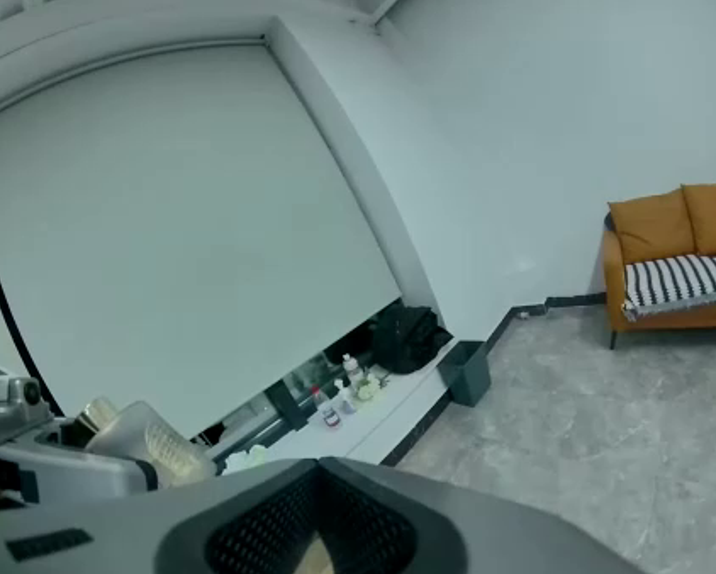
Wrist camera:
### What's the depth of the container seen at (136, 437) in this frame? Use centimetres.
9.8 centimetres

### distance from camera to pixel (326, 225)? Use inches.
52.7 inches

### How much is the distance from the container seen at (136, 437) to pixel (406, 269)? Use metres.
1.452 metres

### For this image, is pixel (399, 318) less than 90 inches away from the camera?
Yes

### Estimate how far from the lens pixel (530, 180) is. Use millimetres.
1696 millimetres

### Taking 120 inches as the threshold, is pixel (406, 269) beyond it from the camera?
No

